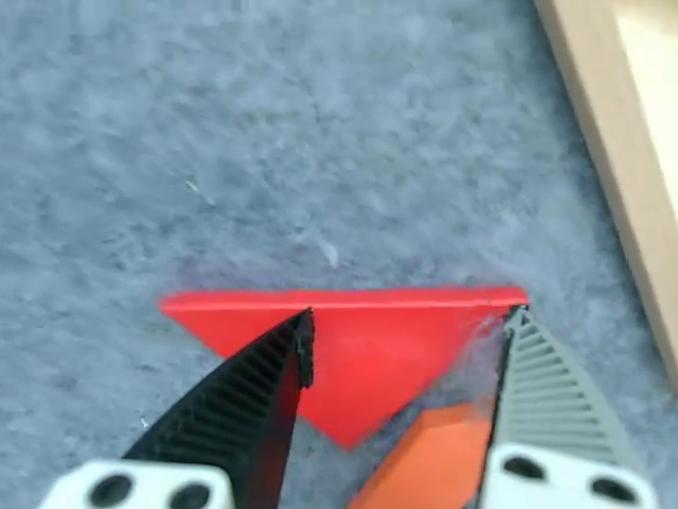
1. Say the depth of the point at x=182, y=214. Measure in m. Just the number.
0.122
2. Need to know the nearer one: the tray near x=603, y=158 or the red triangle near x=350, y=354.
tray
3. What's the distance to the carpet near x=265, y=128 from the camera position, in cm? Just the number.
11.3
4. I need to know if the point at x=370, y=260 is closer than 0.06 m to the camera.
No
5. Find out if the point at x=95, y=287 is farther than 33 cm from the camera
No
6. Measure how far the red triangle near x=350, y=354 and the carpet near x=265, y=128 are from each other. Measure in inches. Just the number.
2.5
